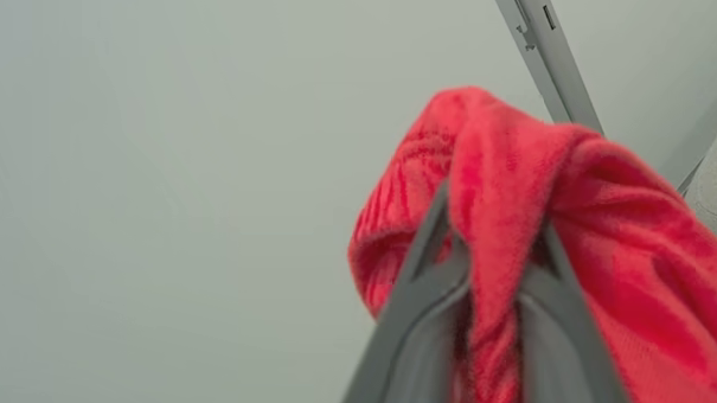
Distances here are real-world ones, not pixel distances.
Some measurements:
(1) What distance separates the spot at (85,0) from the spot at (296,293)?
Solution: They're about 33.5 cm apart.
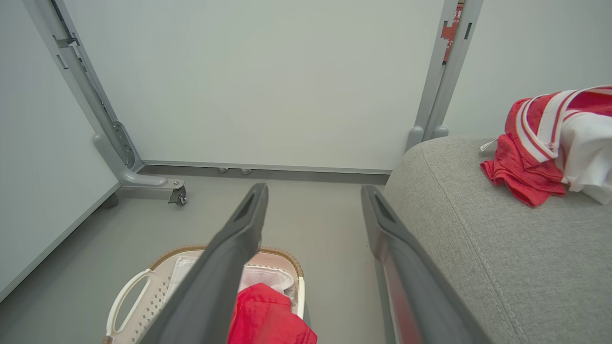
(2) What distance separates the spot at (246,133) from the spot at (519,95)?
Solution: They're about 77.4 cm apart.
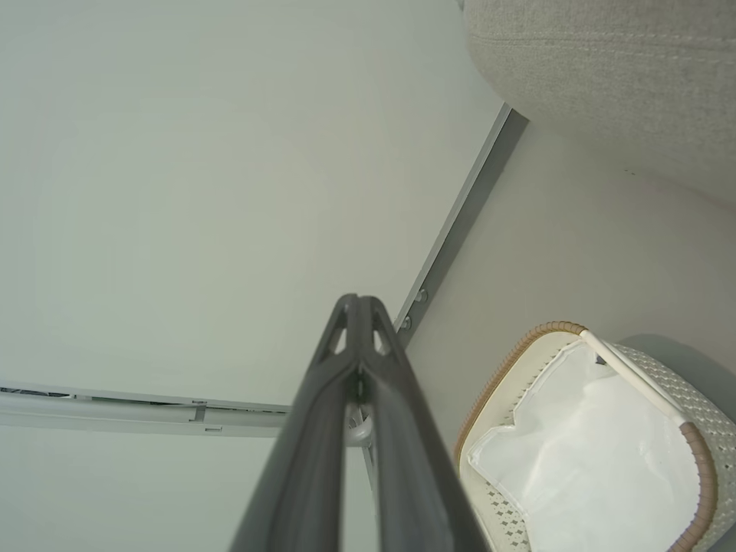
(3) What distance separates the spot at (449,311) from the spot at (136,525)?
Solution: They're about 72.5 cm apart.
